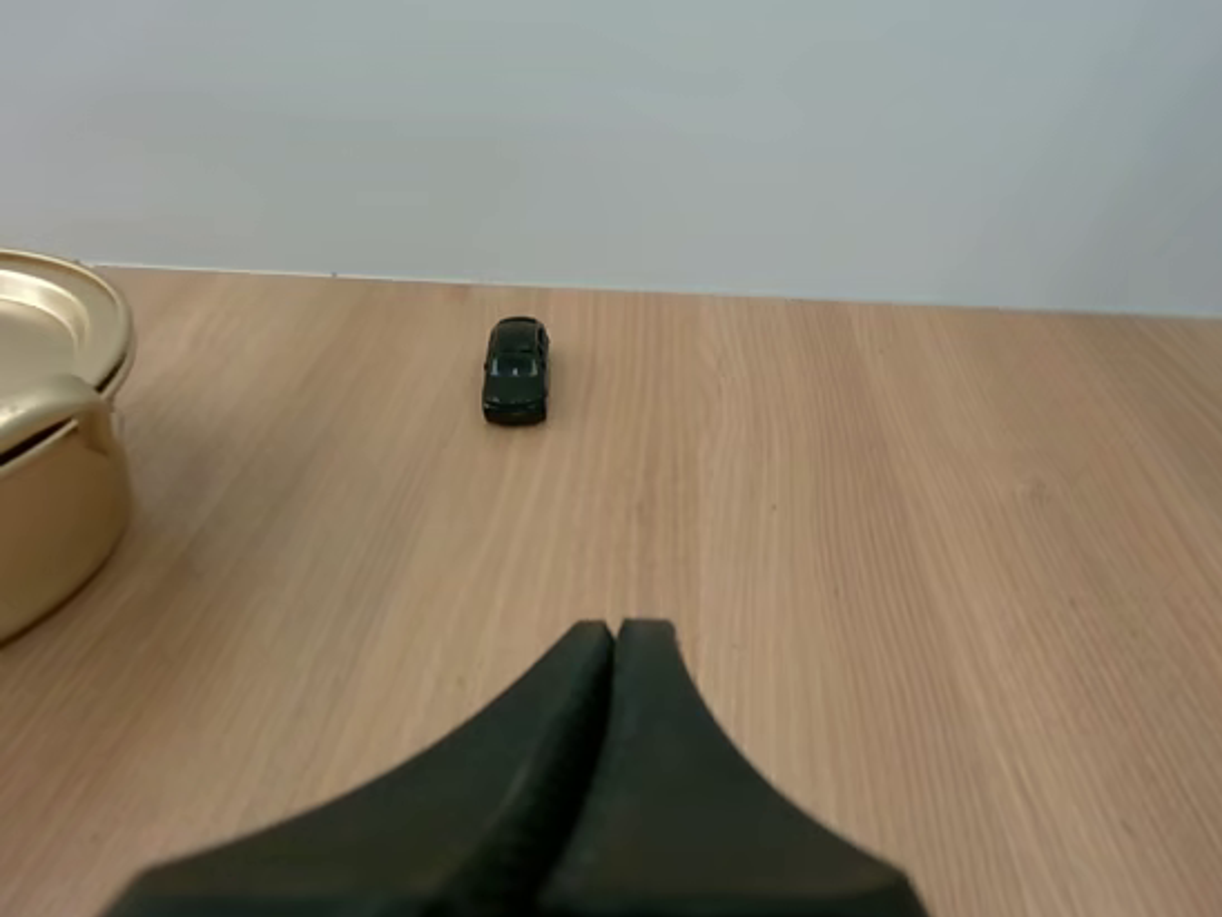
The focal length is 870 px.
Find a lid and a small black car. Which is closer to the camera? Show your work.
Lid: pixel (68, 324), depth ≈ 29.1 cm
Small black car: pixel (518, 351), depth ≈ 38.6 cm
Comparison: 29.1 < 38.6
Closer to the camera: lid
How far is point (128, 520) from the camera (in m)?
0.30
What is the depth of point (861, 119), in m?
0.43
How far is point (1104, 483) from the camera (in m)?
0.37
